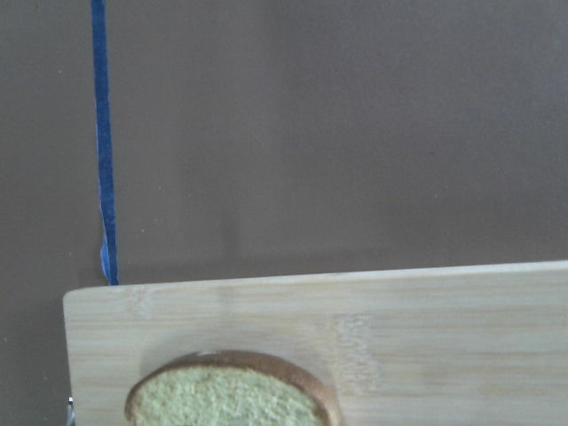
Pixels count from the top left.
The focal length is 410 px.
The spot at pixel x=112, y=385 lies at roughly 22.6 cm from the camera.
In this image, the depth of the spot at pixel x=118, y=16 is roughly 24.1 cm.
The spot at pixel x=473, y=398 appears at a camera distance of 17.9 cm.
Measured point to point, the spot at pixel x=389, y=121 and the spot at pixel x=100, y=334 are 19.2 cm apart.
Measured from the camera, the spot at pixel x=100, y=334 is 22.7 cm away.
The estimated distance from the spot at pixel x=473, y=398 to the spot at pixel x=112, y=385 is 18.4 cm.
